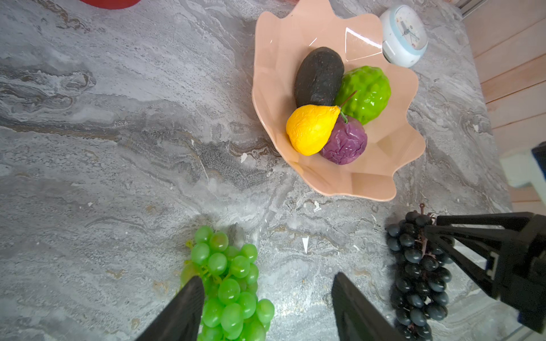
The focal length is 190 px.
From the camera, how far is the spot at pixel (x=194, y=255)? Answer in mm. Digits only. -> 176
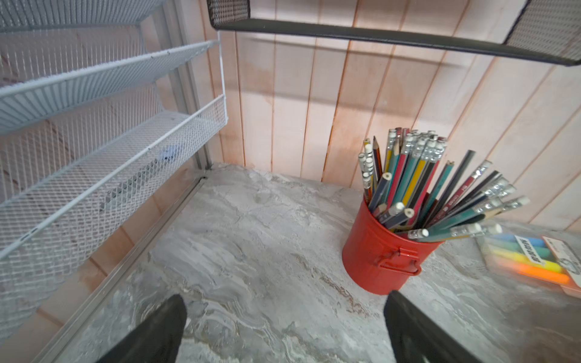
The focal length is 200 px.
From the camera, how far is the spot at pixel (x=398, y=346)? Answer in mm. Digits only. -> 83
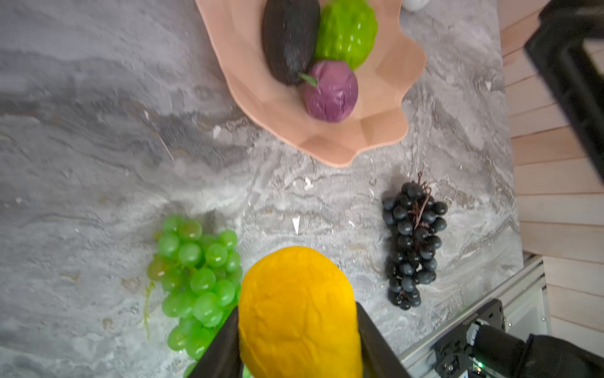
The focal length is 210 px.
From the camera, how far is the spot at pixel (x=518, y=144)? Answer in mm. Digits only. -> 524
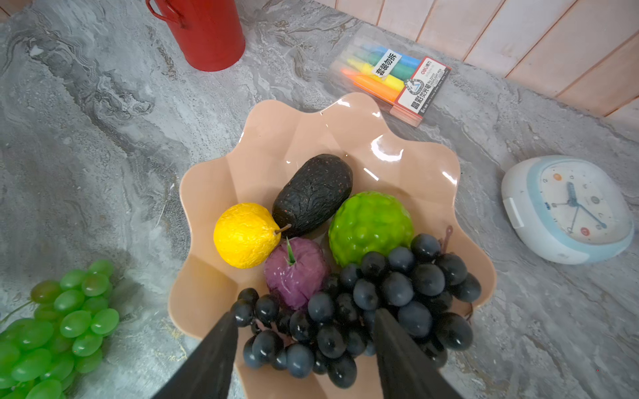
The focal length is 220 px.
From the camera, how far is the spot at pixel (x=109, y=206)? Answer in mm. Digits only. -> 257
